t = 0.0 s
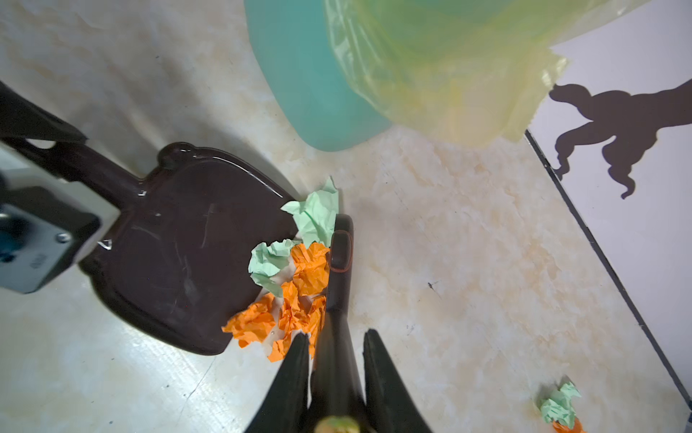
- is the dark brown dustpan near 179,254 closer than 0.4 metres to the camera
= yes
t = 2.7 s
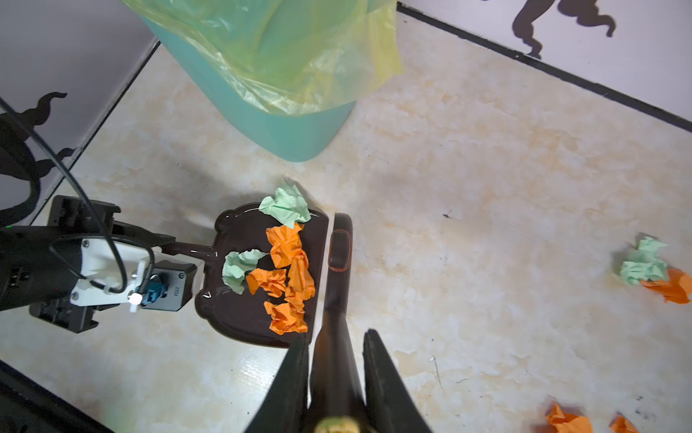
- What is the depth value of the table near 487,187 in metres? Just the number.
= 0.365
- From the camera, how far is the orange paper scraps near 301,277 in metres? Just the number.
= 0.313
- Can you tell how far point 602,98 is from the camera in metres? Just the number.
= 0.401
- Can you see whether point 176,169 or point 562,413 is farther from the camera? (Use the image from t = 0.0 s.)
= point 562,413
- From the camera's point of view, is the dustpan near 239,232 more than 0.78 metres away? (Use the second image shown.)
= no
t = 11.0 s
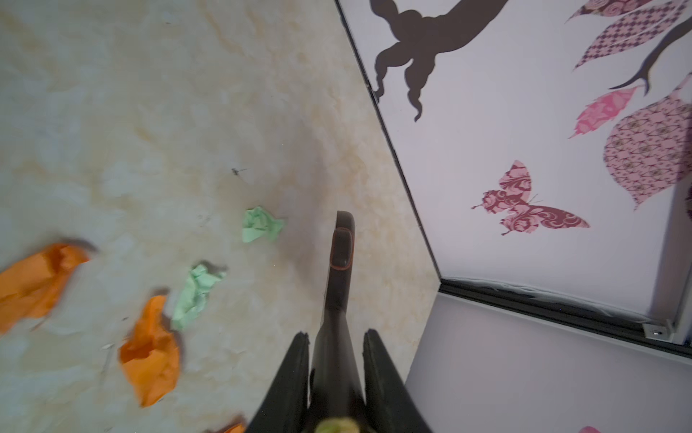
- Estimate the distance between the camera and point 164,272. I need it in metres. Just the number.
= 0.230
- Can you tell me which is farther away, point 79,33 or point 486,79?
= point 486,79
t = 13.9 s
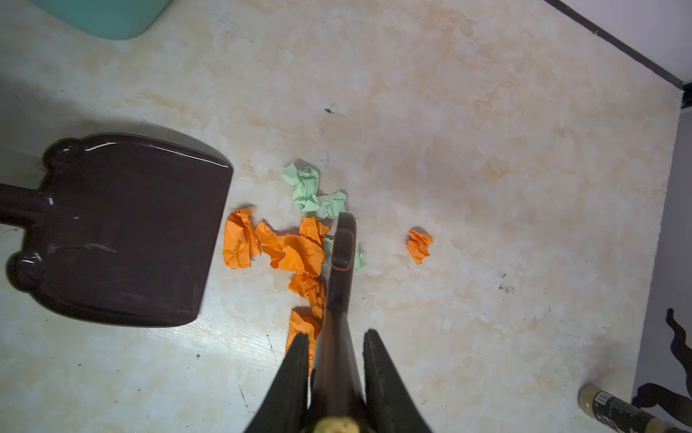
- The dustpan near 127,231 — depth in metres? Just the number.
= 0.245
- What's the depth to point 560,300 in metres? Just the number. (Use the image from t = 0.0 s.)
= 0.394
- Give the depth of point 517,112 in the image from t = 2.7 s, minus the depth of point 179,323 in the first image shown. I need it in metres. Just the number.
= 0.160
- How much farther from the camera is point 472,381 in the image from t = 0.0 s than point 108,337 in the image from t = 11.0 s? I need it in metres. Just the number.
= 0.126
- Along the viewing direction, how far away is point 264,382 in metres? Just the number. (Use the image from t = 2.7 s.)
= 0.307
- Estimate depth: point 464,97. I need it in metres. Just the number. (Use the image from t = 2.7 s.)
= 0.398
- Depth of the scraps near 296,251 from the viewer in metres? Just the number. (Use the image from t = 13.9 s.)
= 0.272
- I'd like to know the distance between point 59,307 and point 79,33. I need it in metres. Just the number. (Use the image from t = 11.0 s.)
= 0.199
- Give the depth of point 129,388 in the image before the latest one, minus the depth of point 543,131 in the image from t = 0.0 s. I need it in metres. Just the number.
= -0.208
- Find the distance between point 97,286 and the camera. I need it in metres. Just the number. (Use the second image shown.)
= 0.203
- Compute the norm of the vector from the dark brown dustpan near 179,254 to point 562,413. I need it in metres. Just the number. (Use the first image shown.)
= 0.534
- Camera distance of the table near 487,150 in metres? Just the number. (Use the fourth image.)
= 0.339
